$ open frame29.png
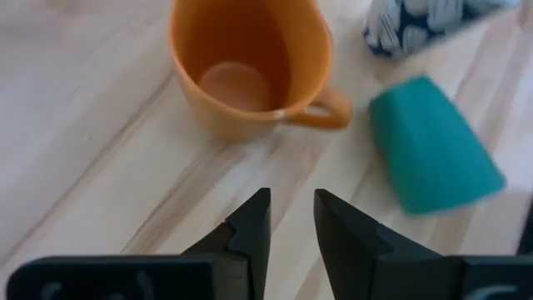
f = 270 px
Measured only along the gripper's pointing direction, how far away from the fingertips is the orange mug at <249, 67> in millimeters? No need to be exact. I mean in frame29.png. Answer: Around 142mm to go.
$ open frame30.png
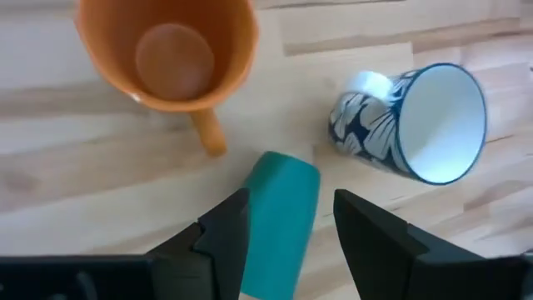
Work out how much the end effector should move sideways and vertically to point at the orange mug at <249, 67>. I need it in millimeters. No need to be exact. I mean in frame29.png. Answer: Adjust 27mm left and 45mm up.
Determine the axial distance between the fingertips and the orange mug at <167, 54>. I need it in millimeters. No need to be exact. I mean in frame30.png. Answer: The orange mug at <167, 54>: 134mm.
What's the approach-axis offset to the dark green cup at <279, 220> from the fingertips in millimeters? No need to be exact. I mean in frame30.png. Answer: The dark green cup at <279, 220>: 65mm.
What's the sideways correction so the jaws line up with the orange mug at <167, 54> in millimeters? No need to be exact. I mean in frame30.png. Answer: Estimate: 92mm left.
